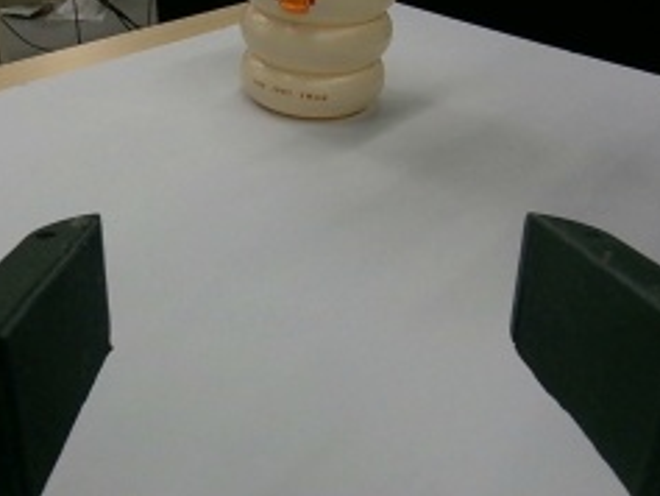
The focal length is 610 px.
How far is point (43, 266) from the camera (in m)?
0.081
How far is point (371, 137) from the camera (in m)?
0.398
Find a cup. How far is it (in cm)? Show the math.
Location: (316, 20)
Edges: (240, 24), (390, 32)
Span in pixels = sqrt((390 - 240)^2 + (32 - 24)^2) = 150 px
True span ≈ 9.8 cm
Distance from the camera = focal length * true span / span in pixels = 610 * 9.8 / 150 = 39.9 cm
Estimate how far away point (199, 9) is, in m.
1.539
